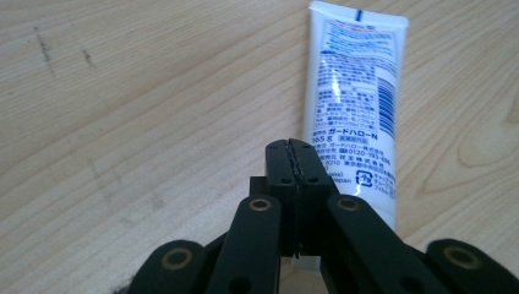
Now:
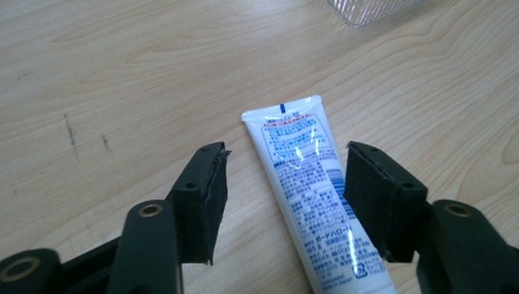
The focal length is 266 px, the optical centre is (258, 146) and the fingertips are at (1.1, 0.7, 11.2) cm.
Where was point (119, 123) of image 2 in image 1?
[103, 36]
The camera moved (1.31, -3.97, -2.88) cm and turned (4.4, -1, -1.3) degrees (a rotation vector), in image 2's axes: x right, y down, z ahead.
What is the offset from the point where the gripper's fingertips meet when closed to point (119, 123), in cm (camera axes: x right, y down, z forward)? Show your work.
Same point in image 1: (103, 36)
Lens distortion: small
With the camera's turn undone = (103, 36) rotated by (-4.4, 1, 1.3) degrees = (116, 57)
Parallax in y = 57 - 123 = -66 px
Pixels from centre = 57 - 146 = -89 px
Depth = (focal length * move down - pixels from centre * move ahead) / parallax = (266 * (-3.97) - (-89) * (-2.88)) / (-66) = (-1056.02 - 256.32) / (-66) = -1312.34 / (-66) = 19.9 cm
Right of the camera = (x - centre x) * depth / focal length = (119 - 258) * 19.9 / 266 = -10.4 cm
Down from the camera = (y - centre y) * depth / focal length = (123 - 146) * 19.9 / 266 = -1.7 cm
Offset = (right, down, depth) - fingertips = (-10.4, -1.7, 19.9) - (1.1, 0.7, 11.2) = (-11.5, -2.4, 8.7) cm
Between the fingers? no
